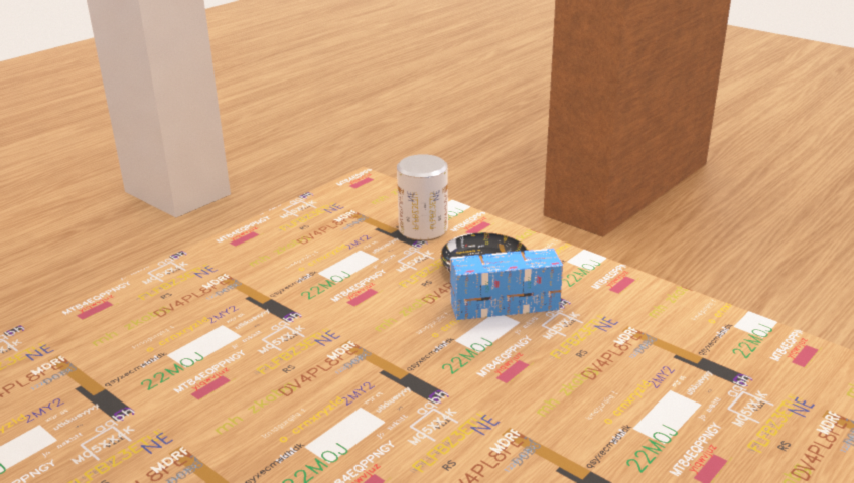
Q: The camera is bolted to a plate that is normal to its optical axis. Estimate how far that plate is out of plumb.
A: roughly 30°
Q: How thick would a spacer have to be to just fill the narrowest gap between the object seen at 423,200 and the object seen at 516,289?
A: roughly 16.3cm
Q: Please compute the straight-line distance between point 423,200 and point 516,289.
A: roughly 22.6cm
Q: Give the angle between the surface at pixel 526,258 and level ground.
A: roughly 0°
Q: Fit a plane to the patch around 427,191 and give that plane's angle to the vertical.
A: roughly 0°
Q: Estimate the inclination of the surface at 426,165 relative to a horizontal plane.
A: roughly 0°
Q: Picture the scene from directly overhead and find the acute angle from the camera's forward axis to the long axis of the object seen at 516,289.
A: roughly 82°
